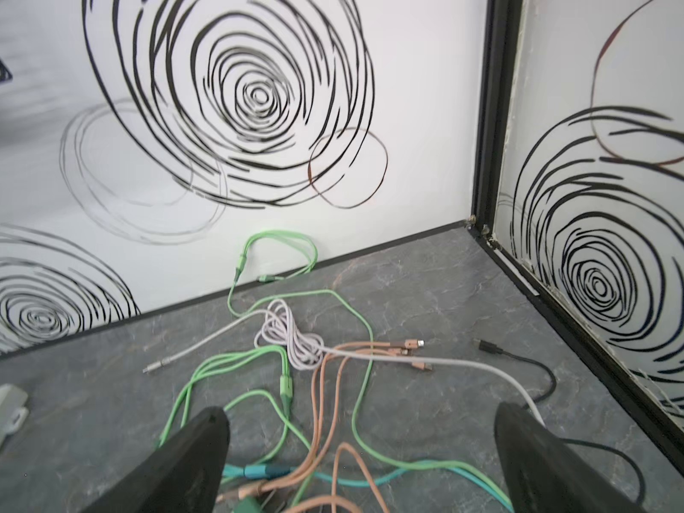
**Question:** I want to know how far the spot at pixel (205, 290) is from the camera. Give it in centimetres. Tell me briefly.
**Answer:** About 52.1 cm from the camera.

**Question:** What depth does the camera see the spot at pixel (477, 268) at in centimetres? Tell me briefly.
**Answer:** Roughly 39.0 cm from the viewpoint.

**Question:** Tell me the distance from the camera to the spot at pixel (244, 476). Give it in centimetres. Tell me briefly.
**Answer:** I'd say 26.9 cm.

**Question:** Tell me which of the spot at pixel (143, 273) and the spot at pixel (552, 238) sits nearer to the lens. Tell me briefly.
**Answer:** The spot at pixel (552, 238) is closer.

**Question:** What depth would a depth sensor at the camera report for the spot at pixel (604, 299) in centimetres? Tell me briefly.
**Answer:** Estimated at 30.3 cm.

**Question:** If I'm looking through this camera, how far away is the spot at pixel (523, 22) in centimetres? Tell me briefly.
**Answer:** Its depth is about 32.3 cm.

